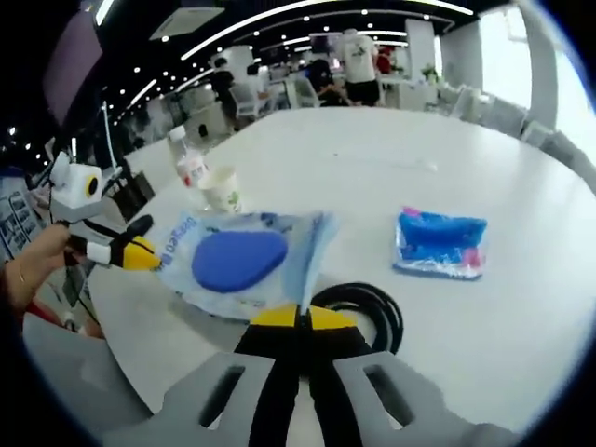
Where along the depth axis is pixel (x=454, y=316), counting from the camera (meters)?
About 0.146 m
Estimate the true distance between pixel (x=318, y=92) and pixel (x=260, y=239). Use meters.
About 2.408 m
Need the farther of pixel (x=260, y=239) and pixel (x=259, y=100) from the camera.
Pixel (x=259, y=100)
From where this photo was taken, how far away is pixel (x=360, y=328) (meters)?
About 0.169 m
